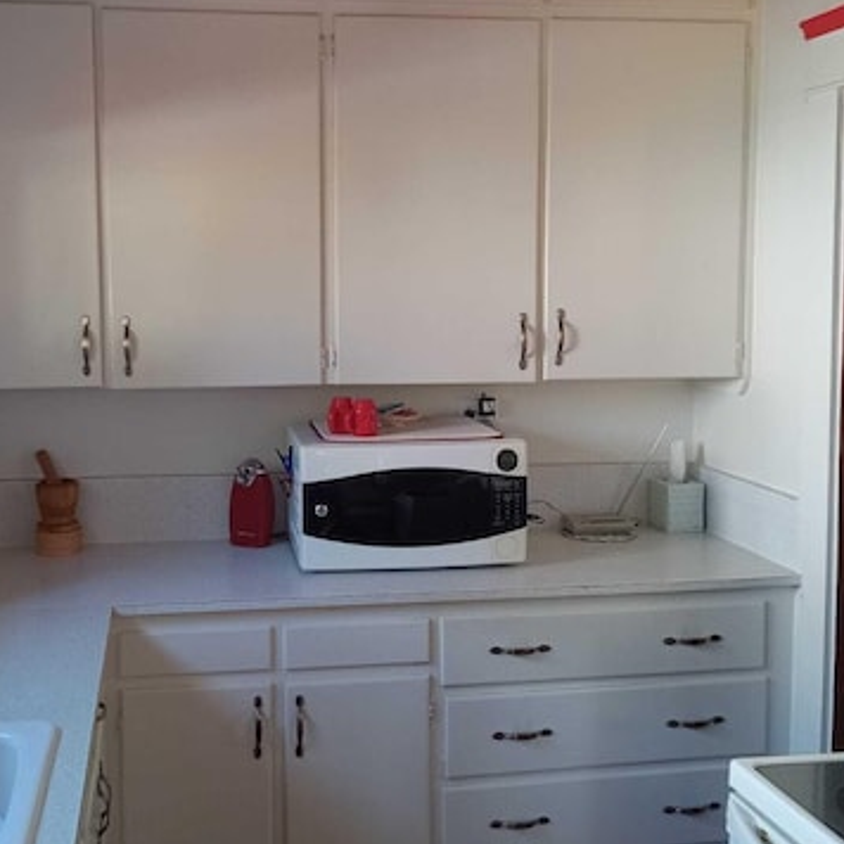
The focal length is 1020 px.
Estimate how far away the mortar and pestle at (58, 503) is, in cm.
258.2
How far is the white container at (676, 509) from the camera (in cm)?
273.8
